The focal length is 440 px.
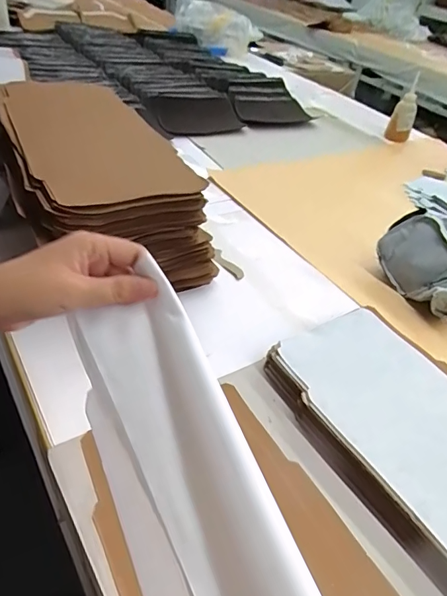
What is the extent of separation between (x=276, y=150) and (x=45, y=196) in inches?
28.43

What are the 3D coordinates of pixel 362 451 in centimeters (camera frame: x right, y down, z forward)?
(13.4, 14.8, 42.0)

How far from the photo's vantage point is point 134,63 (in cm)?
133.0

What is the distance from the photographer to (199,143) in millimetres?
1015

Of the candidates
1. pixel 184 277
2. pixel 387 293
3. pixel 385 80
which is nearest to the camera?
pixel 184 277

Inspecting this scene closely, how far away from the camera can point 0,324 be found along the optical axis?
1.009 feet

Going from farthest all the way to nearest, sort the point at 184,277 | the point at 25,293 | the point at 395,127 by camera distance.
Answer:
the point at 395,127, the point at 184,277, the point at 25,293

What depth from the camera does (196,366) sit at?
267 mm

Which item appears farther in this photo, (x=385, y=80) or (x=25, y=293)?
(x=385, y=80)

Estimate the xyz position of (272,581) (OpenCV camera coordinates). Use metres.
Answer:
(0.027, 0.160, 0.246)

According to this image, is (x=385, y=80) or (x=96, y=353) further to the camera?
(x=385, y=80)

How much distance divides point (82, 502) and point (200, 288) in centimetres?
32.8

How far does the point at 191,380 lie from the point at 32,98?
0.62 meters

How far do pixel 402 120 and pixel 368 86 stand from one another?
5.202ft

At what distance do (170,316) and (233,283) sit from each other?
0.35 metres

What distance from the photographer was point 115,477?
0.27 metres

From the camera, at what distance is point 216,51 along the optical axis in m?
1.74

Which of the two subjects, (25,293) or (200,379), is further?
(25,293)

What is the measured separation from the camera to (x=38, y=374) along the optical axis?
0.60 metres

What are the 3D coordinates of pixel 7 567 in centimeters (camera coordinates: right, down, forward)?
(-52.9, 66.2, 106.9)

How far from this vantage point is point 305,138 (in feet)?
3.71

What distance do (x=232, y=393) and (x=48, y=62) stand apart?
112.0 centimetres

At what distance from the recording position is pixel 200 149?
1.01 m
